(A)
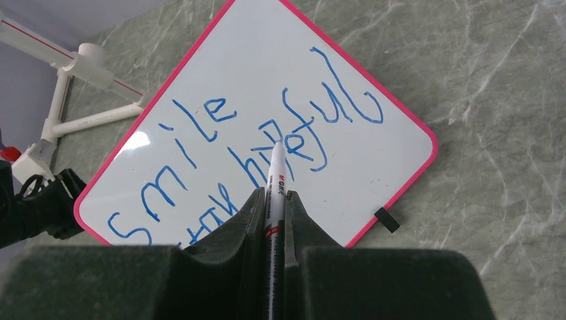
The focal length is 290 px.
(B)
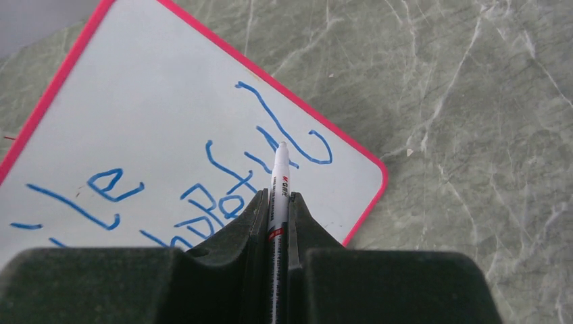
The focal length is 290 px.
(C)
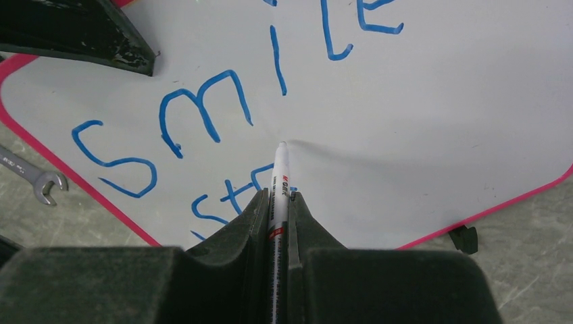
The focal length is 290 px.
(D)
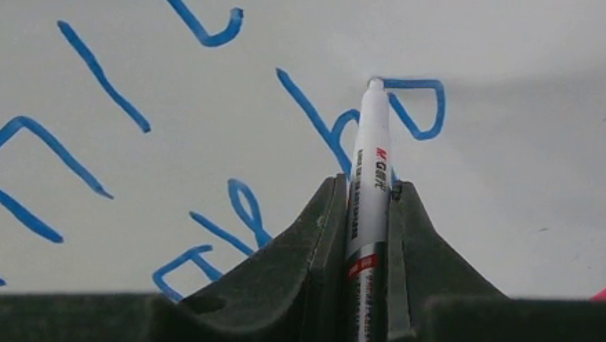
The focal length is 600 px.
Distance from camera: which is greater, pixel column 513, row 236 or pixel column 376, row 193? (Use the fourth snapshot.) My answer is pixel column 513, row 236.
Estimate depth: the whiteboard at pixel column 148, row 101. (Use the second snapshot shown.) About 21.6cm from the camera.
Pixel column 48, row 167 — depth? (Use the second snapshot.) Its depth is about 20.3cm.
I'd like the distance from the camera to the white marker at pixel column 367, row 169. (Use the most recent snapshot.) Around 13.8cm.
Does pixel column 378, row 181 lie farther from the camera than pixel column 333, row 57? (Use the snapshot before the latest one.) Yes.
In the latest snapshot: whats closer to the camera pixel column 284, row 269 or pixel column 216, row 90 Pixel column 284, row 269 is nearer.
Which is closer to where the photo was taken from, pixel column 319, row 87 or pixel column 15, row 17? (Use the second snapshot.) Pixel column 319, row 87 is closer.
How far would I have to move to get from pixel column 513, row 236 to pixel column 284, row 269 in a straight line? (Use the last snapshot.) The distance is about 16.5cm.
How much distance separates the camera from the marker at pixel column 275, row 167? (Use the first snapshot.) That's 15.6cm.
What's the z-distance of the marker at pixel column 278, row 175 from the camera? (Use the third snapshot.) Roughly 14.9cm from the viewpoint.
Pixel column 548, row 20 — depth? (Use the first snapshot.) Roughly 33.1cm.
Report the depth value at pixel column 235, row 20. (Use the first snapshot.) Roughly 30.2cm.
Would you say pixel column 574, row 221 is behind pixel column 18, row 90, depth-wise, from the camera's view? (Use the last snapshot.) Yes.
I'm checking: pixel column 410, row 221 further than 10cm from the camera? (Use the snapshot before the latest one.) Yes.
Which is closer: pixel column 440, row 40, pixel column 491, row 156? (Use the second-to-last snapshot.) It's pixel column 440, row 40.
